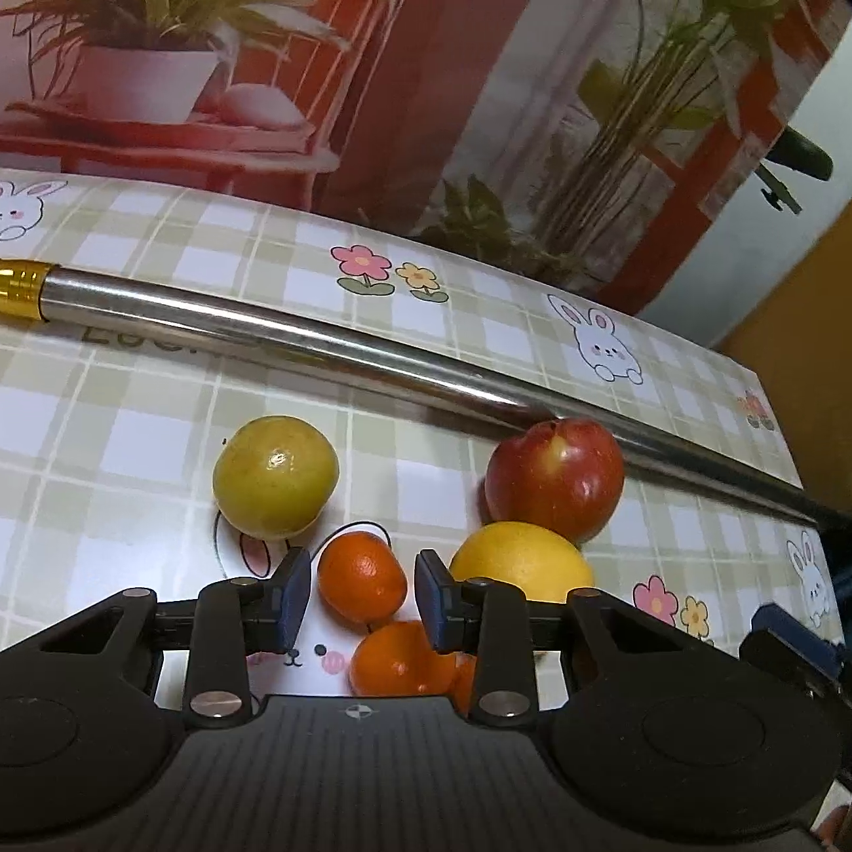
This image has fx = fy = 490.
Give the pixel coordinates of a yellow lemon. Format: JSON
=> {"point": [520, 560]}
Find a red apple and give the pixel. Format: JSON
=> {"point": [554, 480]}
